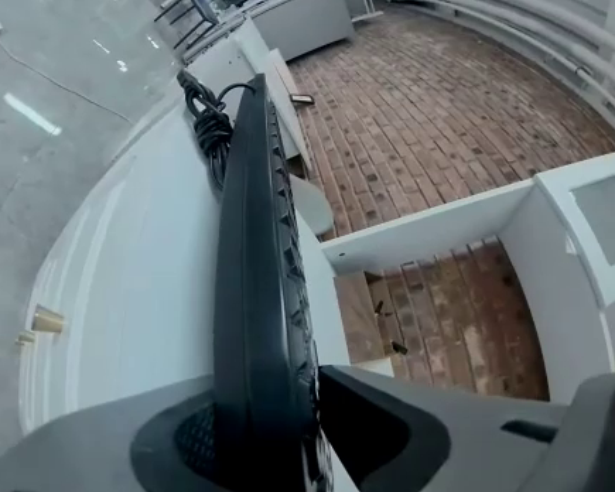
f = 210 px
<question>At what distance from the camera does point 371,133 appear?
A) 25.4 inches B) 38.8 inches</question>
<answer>B) 38.8 inches</answer>
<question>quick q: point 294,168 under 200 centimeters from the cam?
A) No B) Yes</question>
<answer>B) Yes</answer>
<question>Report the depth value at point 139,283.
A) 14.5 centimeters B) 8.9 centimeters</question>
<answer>B) 8.9 centimeters</answer>
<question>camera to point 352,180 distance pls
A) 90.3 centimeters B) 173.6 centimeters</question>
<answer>A) 90.3 centimeters</answer>
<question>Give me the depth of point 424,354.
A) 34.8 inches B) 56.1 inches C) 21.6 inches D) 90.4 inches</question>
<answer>C) 21.6 inches</answer>
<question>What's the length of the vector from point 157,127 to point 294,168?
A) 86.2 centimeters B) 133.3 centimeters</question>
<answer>A) 86.2 centimeters</answer>
